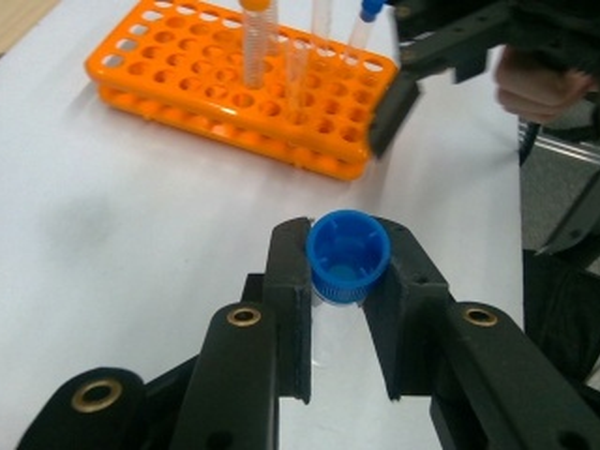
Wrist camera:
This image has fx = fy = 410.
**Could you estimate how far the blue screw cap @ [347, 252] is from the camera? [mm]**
~96 mm

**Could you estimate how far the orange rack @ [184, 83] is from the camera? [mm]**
~328 mm

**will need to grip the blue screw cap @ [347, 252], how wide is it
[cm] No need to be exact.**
~2 cm

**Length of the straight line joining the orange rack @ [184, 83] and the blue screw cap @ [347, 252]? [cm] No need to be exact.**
~28 cm

